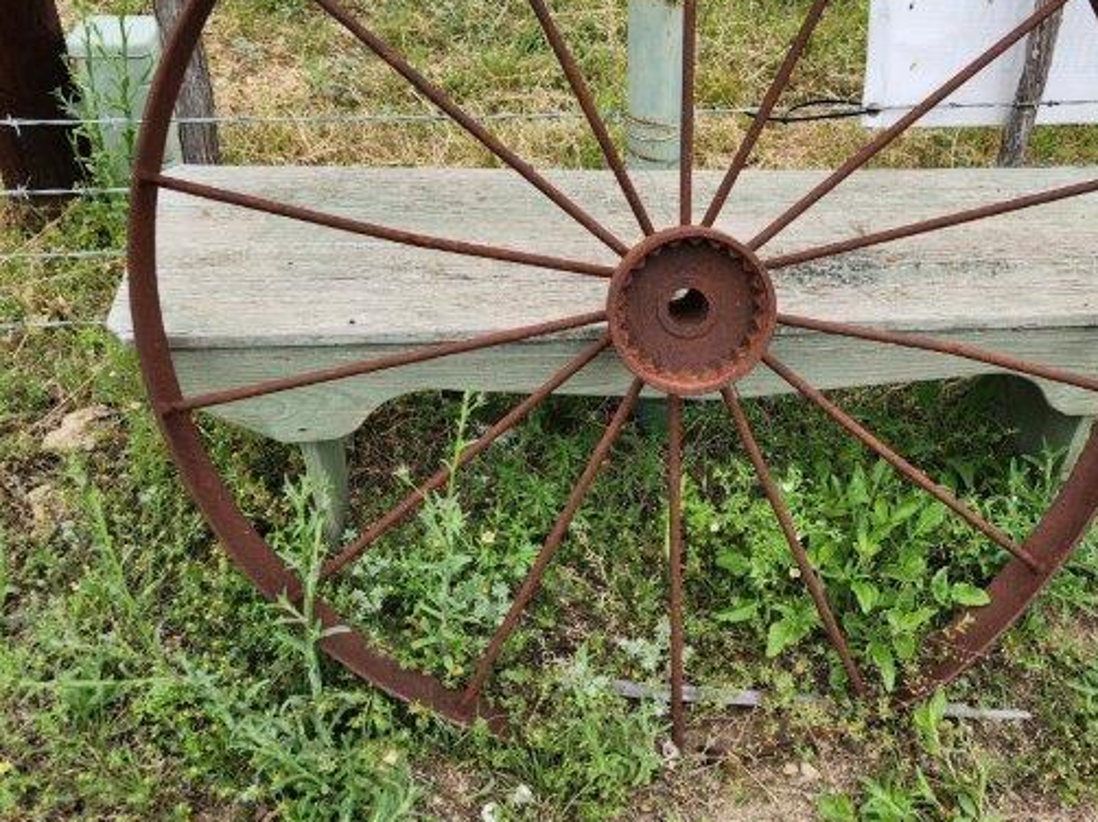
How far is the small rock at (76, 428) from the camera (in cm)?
239.8
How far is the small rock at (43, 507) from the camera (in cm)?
225.4
